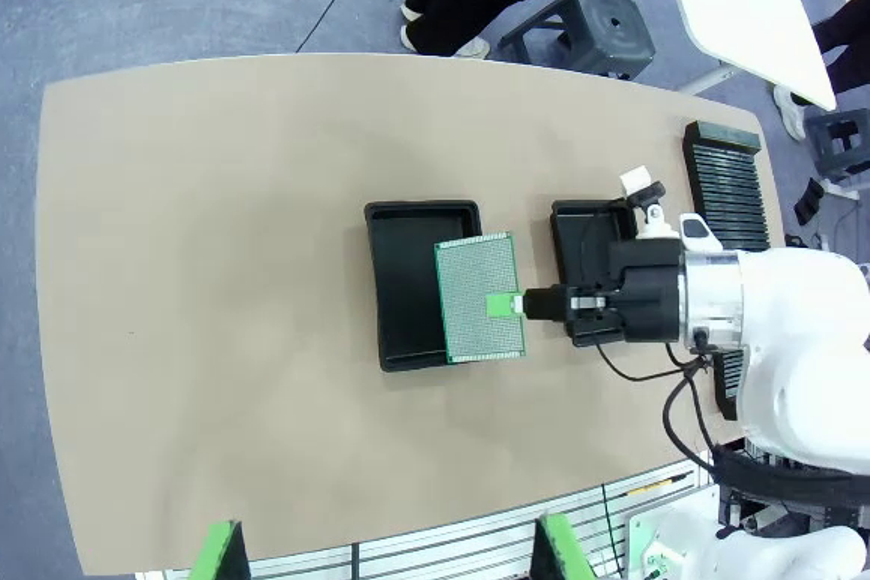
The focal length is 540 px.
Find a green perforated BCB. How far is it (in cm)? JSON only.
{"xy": [478, 296], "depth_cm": 51.3}
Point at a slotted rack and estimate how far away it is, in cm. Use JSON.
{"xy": [728, 175], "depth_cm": 74.4}
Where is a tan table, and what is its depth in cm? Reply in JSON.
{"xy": [211, 296], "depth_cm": 57.2}
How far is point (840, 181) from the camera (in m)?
2.235
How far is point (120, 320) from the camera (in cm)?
54.6
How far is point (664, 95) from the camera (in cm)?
73.4
